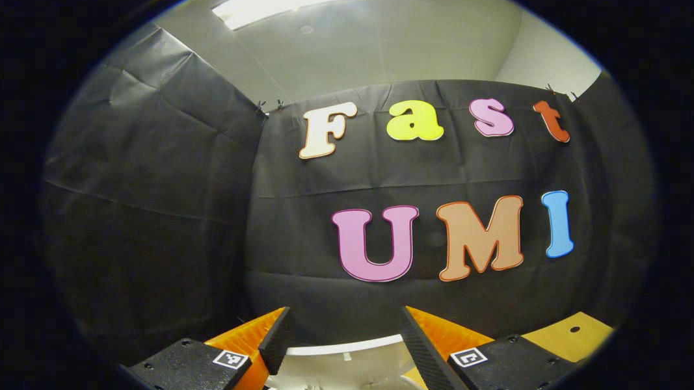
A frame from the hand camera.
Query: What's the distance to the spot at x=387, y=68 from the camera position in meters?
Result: ~1.64 meters.
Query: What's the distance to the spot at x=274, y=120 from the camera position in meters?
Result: ~0.99 meters.
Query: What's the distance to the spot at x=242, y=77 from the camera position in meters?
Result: ~1.63 meters.
